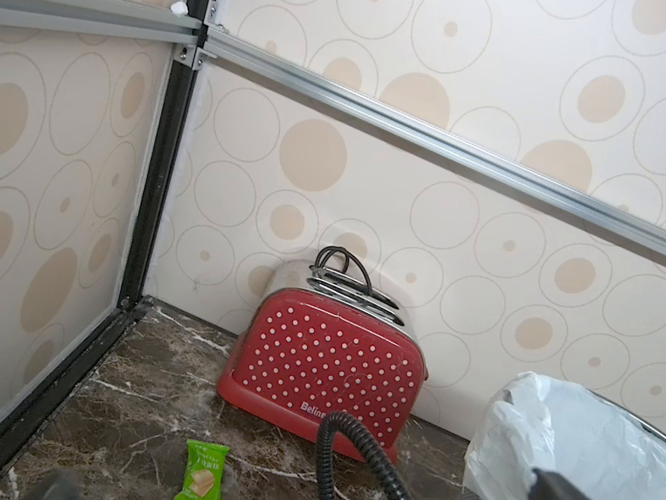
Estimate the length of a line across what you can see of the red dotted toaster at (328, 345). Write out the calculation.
Actual span ≈ 24.1 cm
Edges: (256, 311), (420, 388)
Span in pixels = √((420 − 256)² + (388 − 311)²) = 181 px
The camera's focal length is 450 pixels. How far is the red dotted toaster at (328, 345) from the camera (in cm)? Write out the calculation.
Distance = focal length × actual span / span in pixels = 450 × 24.1 / 181 = 59.9 cm
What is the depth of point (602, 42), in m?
0.59
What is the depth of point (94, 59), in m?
0.47
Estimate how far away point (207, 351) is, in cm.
72.6
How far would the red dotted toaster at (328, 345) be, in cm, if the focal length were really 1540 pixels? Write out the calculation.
Distance = focal length × actual span / span in pixels = 1540 × 24.1 / 181 = 205.0 cm
